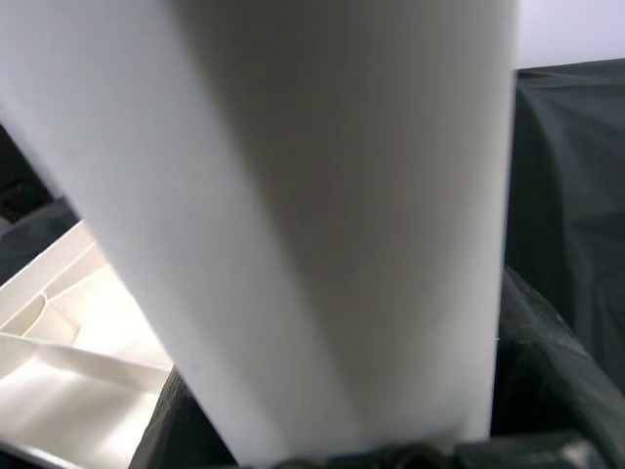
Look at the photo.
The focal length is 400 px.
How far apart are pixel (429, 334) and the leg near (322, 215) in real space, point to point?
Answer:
Around 0.026 m.
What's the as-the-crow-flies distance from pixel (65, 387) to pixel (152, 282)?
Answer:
Around 0.323 m.
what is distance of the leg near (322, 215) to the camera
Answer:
Around 0.048 m.
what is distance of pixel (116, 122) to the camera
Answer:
Around 0.044 m.
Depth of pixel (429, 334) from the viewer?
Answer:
Around 0.058 m.
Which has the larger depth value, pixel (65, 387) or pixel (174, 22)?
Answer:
Pixel (65, 387).
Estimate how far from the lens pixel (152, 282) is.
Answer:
Around 0.054 m.
